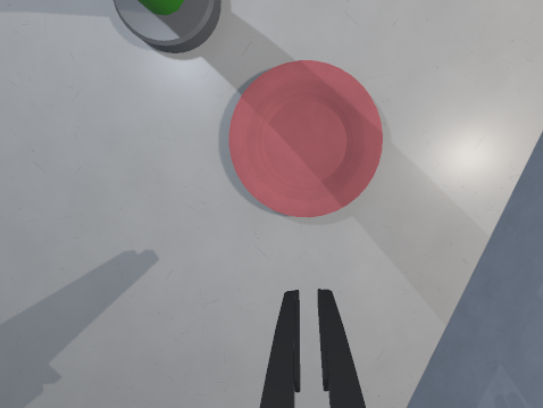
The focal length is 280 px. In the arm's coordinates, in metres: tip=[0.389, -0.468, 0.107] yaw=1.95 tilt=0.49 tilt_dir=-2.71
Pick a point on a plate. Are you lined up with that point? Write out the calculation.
Plate: pixel (306, 139)
Going straight down, the gripper lands at: (309, 224)
Error right in the picture ≈ 0.000 m
Error up in the picture ≈ 0.083 m
Picture right, in the arm's axes = (cos(yaw), sin(yaw)) = (cos(1.95), sin(1.95)) = (-0.370, 0.929)
Picture up, in the arm's axes = (-sin(yaw), cos(yaw)) = (-0.929, -0.370)
Move = error right × picture right + error up × picture up = 0.000 × (-0.370, 0.929) + 0.083 × (-0.929, -0.370) = (-0.077, -0.031) m
Target = tip + move = (0.389, -0.468) + (-0.077, -0.031) = (0.312, -0.499) m
Distance to move = √((-0.077)² + (-0.031)²) = 0.083 m
Lined up (within 0.02 m)? 0.083 ≥ 0.02, so no
